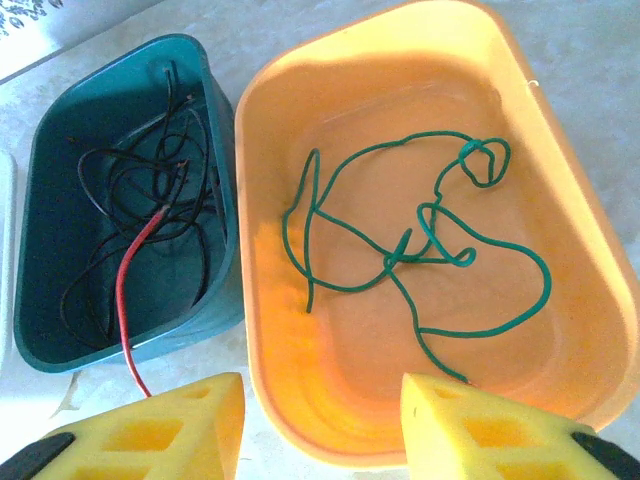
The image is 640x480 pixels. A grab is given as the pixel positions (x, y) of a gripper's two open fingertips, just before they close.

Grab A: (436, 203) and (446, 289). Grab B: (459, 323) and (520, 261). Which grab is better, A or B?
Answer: A

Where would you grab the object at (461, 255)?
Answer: [[417, 196], [453, 303]]

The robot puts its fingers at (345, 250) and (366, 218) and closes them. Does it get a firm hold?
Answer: Yes

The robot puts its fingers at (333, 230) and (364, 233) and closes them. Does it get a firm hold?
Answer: No

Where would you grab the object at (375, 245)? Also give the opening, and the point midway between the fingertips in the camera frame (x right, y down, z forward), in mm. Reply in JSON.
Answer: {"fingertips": [[347, 251], [367, 218]], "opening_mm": 26, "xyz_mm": [24, -6, 256]}

